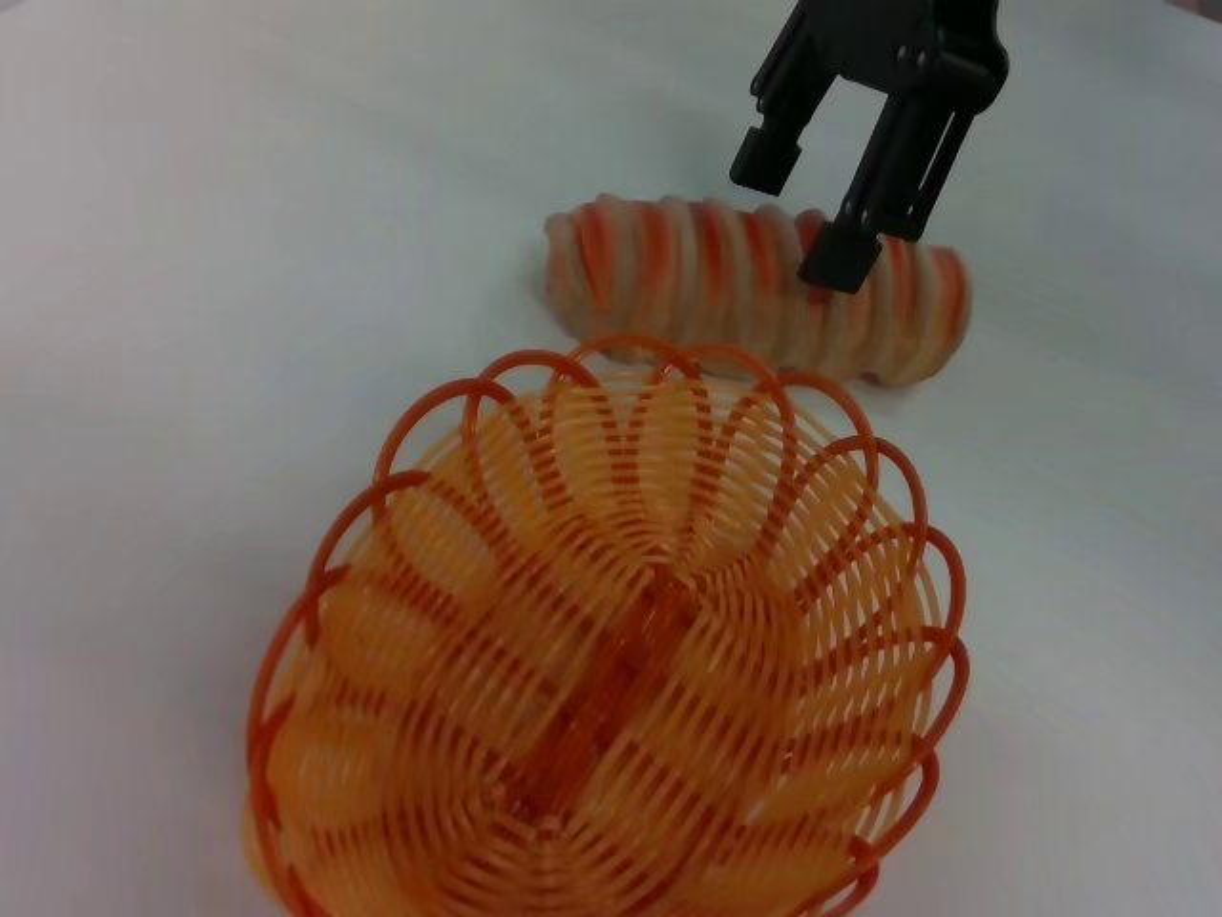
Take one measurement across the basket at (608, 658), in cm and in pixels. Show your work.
Real span ≈ 14.2 cm
Edges: (279, 625), (957, 625)
Span in pixels = 957 − 279 = 678 px
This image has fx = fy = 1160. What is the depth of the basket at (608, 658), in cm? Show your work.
Distance from the camera = focal length × real span / span in pixels = 1160 × 14.2 / 678 = 24.3 cm
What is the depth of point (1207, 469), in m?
0.382
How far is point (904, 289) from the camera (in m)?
0.357
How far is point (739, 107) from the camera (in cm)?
48.7
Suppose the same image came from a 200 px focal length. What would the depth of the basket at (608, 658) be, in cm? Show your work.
Distance from the camera = focal length × real span / span in pixels = 200 × 14.2 / 678 = 4.2 cm
